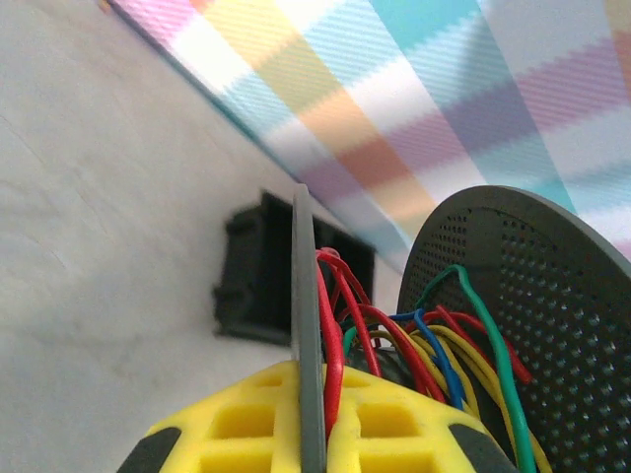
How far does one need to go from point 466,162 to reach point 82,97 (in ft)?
1.594

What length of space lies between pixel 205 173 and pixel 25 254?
227 mm

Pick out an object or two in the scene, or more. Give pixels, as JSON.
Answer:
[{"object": "perforated flange", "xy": [552, 325]}]

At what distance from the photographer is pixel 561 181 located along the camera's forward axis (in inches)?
20.63

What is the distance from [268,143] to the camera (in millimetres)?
613

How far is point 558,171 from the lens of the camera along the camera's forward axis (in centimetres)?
51.2

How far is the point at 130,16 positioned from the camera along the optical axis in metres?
0.483

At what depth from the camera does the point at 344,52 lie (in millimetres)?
453

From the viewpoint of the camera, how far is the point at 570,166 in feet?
1.637

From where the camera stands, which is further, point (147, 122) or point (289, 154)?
point (289, 154)

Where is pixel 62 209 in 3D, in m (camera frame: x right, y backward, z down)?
(-0.248, -0.385, -0.028)

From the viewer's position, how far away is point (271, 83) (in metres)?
0.517

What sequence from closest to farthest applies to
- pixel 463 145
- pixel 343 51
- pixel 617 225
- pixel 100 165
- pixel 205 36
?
pixel 100 165, pixel 343 51, pixel 205 36, pixel 463 145, pixel 617 225

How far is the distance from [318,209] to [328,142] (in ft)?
0.474

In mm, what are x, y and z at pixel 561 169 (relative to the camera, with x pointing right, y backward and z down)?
(333, -507, -90)

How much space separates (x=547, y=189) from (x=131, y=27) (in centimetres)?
59.5

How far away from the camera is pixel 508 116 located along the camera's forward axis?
465 millimetres

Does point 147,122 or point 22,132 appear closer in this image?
point 22,132
